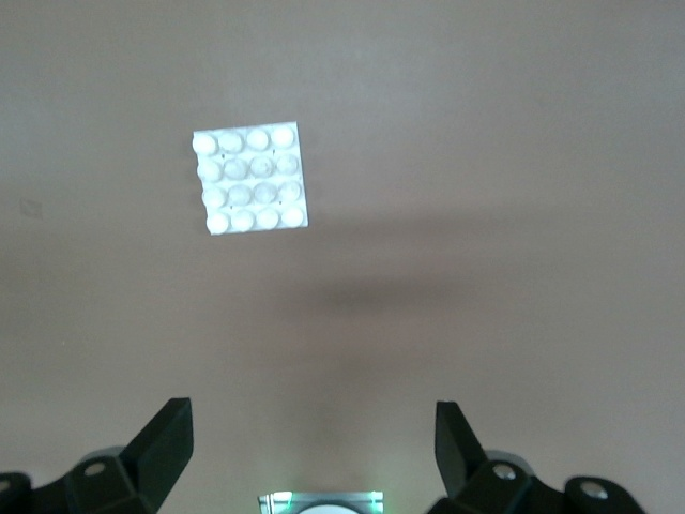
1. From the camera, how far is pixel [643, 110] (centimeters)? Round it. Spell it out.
Forty-eight centimetres
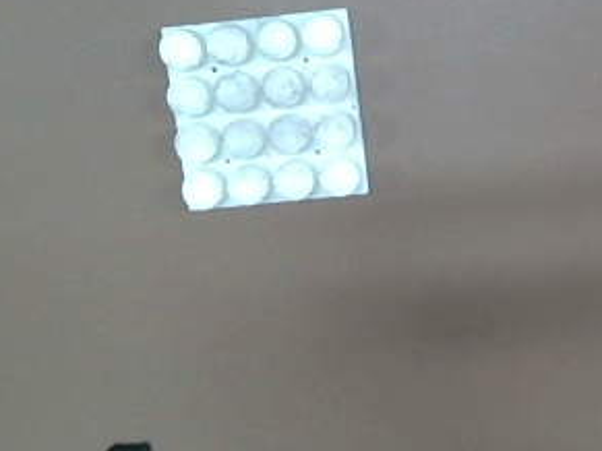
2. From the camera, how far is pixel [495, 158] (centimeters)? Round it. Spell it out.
Fifty-four centimetres
